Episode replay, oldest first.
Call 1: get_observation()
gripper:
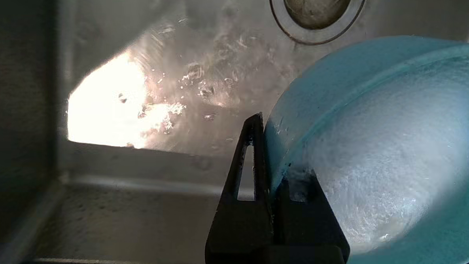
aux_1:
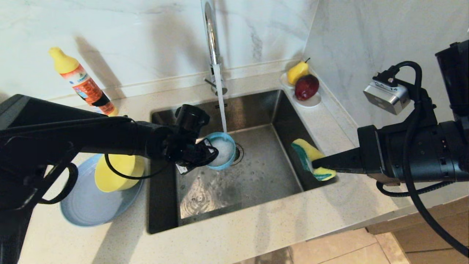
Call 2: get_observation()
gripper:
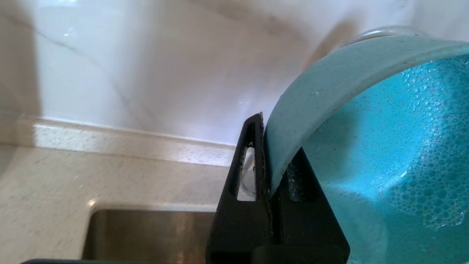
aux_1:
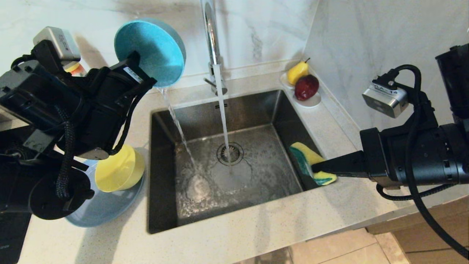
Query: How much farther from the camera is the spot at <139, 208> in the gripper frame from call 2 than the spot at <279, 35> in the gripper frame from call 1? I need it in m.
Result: 0.072
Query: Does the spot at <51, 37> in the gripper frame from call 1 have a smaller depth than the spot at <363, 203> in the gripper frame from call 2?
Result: no
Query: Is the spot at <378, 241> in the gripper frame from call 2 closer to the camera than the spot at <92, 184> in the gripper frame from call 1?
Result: yes
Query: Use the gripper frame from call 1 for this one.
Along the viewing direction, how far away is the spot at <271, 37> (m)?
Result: 0.285
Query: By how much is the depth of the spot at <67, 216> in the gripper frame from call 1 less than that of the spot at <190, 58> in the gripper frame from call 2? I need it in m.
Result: 0.131
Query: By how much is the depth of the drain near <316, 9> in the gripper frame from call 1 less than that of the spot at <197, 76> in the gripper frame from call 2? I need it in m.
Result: 0.118
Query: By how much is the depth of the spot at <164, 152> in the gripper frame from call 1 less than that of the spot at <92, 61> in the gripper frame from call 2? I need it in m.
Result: 0.055
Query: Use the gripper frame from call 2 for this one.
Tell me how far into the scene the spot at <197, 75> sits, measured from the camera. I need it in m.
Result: 0.405
